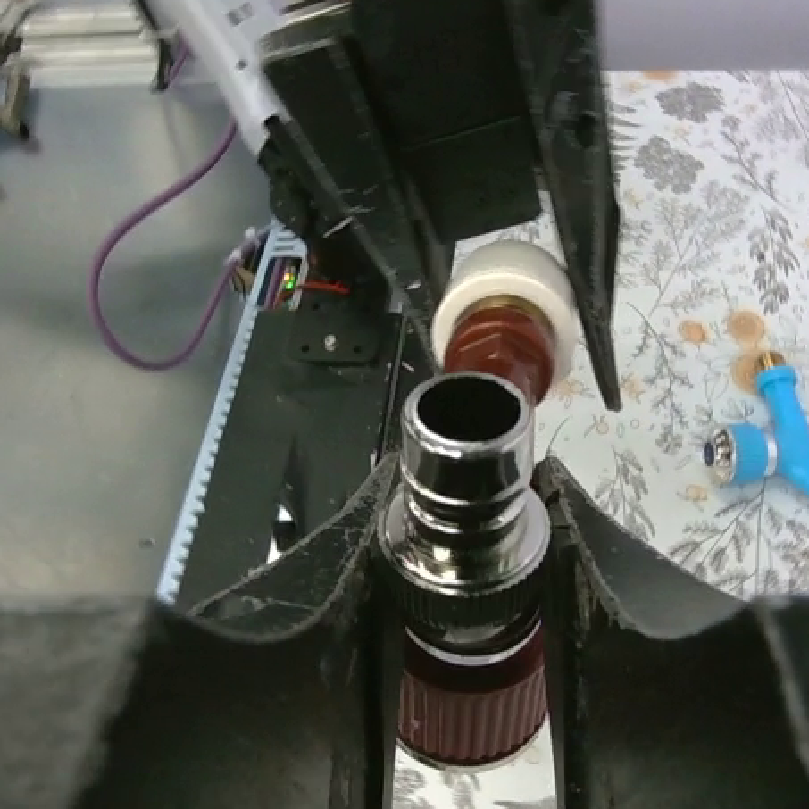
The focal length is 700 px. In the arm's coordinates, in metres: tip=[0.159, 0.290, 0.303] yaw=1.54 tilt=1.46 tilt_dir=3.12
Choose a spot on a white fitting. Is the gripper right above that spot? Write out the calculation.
White fitting: at (515, 270)
Spot straight below the gripper: (513, 698)
Gap right in the image ≈ 0.011 m
Gap up in the image ≈ 0.055 m
Image right, in the arm's axes = (cos(yaw), sin(yaw)) = (cos(1.54), sin(1.54)) = (0.031, 1.000)
Image up, in the arm's axes = (-sin(yaw), cos(yaw)) = (-1.000, 0.031)
Move = gap right × image right + gap up × image up = 0.011 × (0.031, 1.000) + 0.055 × (-1.000, 0.031) = (-0.055, 0.013) m
Target = tip + move = (0.159, 0.290) + (-0.055, 0.013) = (0.104, 0.303) m
Distance to move = √((-0.055)² + 0.013²) = 0.057 m
Lined up (within 0.02 m)? 0.057 ≥ 0.02, so no
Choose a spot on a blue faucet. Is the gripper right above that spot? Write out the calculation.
Blue faucet: at (742, 454)
Spot straight below the gripper: (513, 698)
Gap right in the image ≈ 0.144 m
Gap up in the image ≈ 0.127 m
Image right, in the arm's axes = (cos(yaw), sin(yaw)) = (cos(1.54), sin(1.54)) = (0.031, 1.000)
Image up, in the arm's axes = (-sin(yaw), cos(yaw)) = (-1.000, 0.031)
Move = gap right × image right + gap up × image up = 0.144 × (0.031, 1.000) + 0.127 × (-1.000, 0.031) = (-0.123, 0.148) m
Target = tip + move = (0.159, 0.290) + (-0.123, 0.148) = (0.036, 0.438) m
Distance to move = √((-0.123)² + 0.148²) = 0.192 m
Lined up (within 0.02 m)? 0.192 ≥ 0.02, so no
